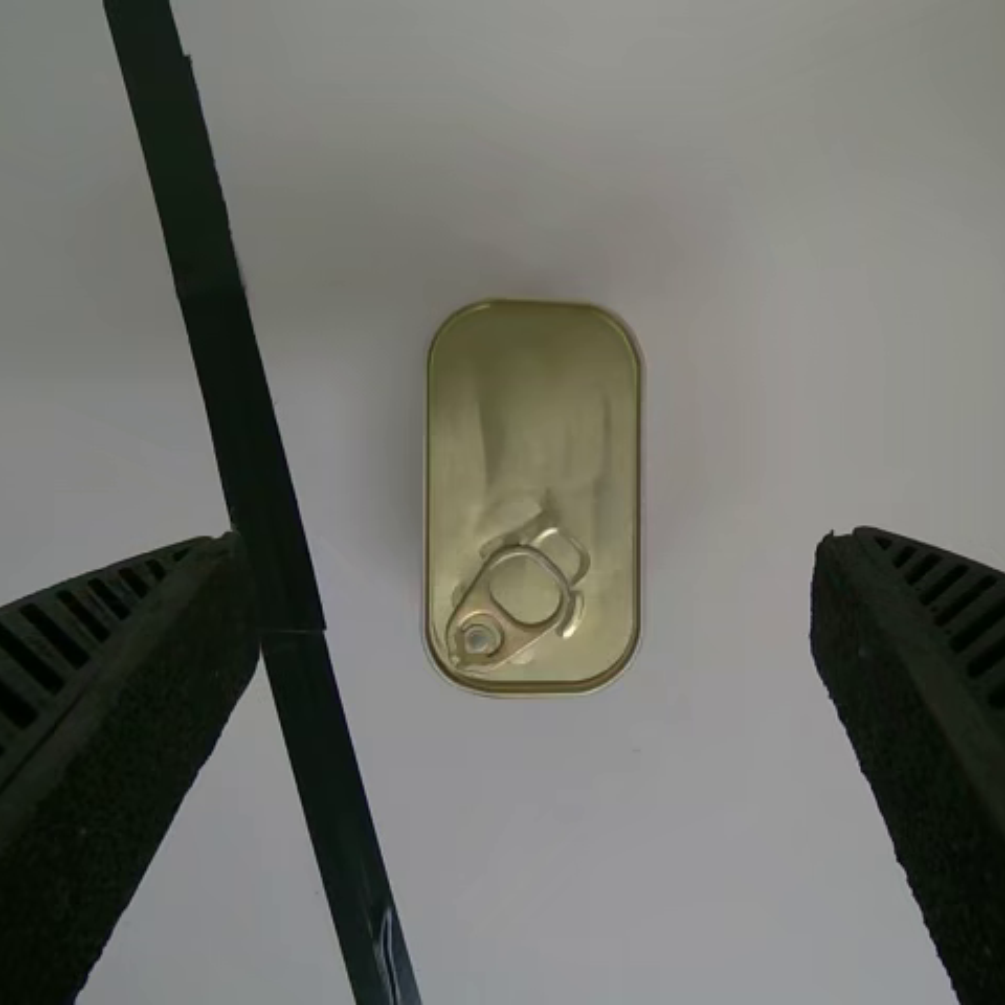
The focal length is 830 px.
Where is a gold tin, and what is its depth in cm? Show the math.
Location: (532, 587)
Endpoints: (532, 302), (532, 694)
Size in pixels = 694 − 302 = 392 px
Actual size ≈ 10.0 cm
Depth = focal length × actual size / size in pixels = 830 × 10.0 / 392 = 21.2 cm
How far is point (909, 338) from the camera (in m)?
0.28
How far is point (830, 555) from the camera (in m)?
0.11
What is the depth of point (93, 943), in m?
0.07
